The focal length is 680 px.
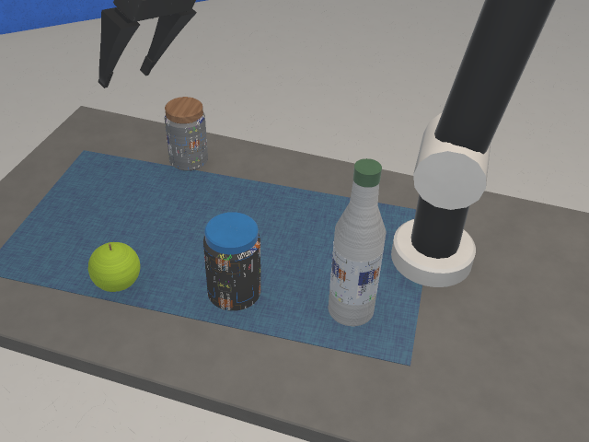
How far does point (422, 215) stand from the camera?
89.0 centimetres

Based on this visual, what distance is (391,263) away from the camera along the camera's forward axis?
958mm

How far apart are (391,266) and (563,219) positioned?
0.297 m

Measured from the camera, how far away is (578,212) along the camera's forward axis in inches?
41.58

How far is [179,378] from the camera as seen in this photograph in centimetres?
80.6

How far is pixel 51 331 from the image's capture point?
2.801 feet

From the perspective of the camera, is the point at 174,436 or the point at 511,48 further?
the point at 174,436

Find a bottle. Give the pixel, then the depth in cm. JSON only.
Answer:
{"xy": [358, 250], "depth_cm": 78.3}

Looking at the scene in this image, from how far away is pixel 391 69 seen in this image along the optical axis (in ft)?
8.922

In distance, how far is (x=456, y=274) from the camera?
91.2 centimetres

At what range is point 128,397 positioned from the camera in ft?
5.066

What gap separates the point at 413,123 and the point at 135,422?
4.732ft

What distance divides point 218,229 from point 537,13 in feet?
1.399

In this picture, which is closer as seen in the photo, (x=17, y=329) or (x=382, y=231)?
(x=382, y=231)

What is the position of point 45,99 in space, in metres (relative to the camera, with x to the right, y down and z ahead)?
(-0.906, -0.441, 2.482)

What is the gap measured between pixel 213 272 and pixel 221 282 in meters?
0.017

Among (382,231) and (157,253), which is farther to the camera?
(157,253)

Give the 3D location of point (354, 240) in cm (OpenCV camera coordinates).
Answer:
(6.9, 2.3, 77.8)

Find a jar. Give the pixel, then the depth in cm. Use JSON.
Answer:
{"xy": [186, 133], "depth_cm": 105.3}
